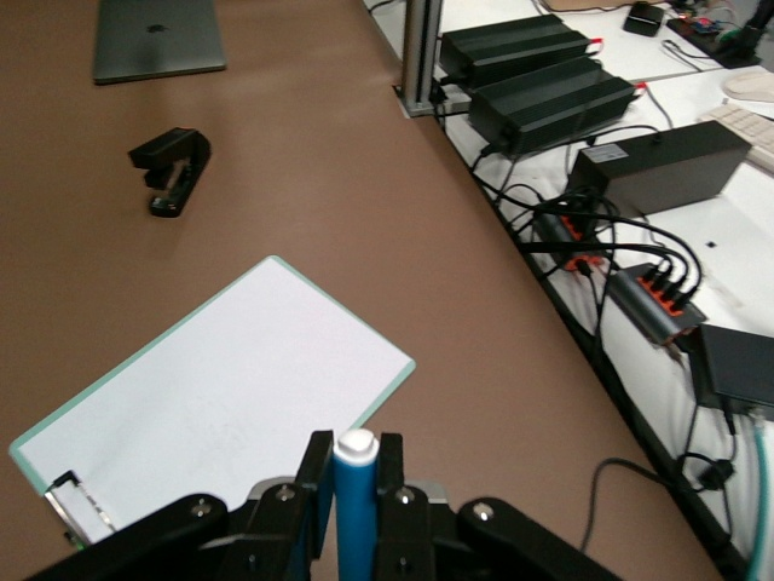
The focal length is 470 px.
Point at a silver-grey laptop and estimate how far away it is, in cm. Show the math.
Location: (149, 39)
Edges: (96, 42), (220, 42)
Span in the image = 220 − 96 = 124 px
Physical span ≈ 21.7 cm
Depth = focal length × physical span / span in the image = 470 × 21.7 / 124 = 82.2 cm
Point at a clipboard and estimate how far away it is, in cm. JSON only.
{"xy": [213, 410], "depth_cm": 43.9}
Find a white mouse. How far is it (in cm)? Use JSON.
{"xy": [747, 85], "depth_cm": 85.7}
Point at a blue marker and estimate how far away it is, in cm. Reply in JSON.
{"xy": [356, 450], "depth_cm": 14.2}
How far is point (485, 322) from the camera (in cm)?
51.8
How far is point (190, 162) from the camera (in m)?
0.619
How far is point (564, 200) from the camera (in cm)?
56.2
